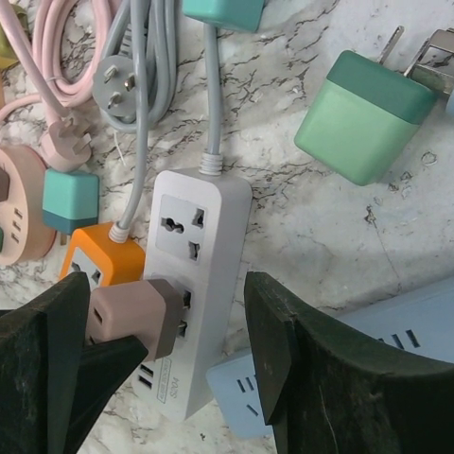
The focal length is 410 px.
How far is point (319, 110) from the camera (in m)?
0.180
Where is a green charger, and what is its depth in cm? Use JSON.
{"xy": [371, 108], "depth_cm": 16.6}
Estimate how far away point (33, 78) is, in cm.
24.3
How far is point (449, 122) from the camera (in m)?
0.173
